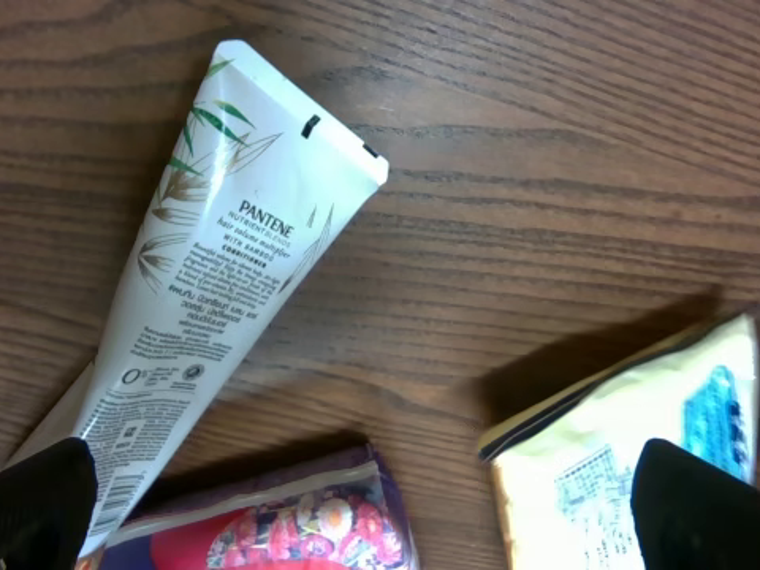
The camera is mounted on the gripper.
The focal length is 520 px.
fingers to the white tube located at (273, 176) forward along the tool axis	94 mm
fingers to the packet located at (676, 395) forward along the tool axis	97 mm
end effector aim correction toward the white tube located at (273, 176)	left 26 mm; up 31 mm
the packet located at (676, 395) left-right relation to gripper	right
